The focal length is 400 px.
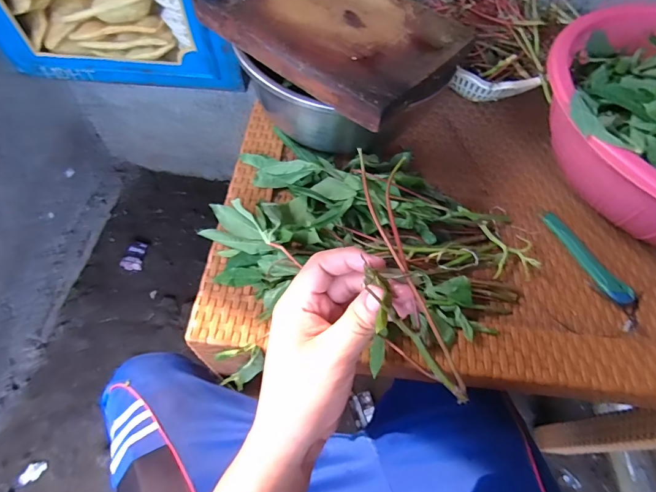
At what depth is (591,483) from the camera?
102.9 centimetres

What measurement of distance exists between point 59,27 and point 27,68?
0.118 m

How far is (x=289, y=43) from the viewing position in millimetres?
452

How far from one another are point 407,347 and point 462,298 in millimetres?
85

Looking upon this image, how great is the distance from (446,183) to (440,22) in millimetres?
216

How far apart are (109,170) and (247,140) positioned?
3.298 ft

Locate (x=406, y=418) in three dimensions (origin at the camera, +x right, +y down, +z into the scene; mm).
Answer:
(104, 227, 542)

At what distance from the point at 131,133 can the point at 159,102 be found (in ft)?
0.723

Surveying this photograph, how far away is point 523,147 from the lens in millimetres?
627

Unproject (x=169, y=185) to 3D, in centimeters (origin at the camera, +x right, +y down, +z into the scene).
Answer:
(-58.4, -22.8, 144.7)

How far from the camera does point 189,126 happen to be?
1228 millimetres

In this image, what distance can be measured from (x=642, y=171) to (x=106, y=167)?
145.6 cm

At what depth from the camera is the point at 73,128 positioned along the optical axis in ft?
3.892

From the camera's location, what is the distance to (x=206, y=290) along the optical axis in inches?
18.55

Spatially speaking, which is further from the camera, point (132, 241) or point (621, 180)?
point (132, 241)

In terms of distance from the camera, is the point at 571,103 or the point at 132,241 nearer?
the point at 571,103

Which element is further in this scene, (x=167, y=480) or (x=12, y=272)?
(x=12, y=272)

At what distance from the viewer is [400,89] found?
43.0 cm

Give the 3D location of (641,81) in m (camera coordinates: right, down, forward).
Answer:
(0.395, -0.209, 0.487)

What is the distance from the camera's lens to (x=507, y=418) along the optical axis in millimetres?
536

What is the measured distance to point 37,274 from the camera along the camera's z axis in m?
1.091

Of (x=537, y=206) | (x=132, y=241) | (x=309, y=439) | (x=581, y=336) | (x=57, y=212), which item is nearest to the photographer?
(x=309, y=439)

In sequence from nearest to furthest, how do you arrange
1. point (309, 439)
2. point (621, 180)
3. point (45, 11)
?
1. point (309, 439)
2. point (621, 180)
3. point (45, 11)
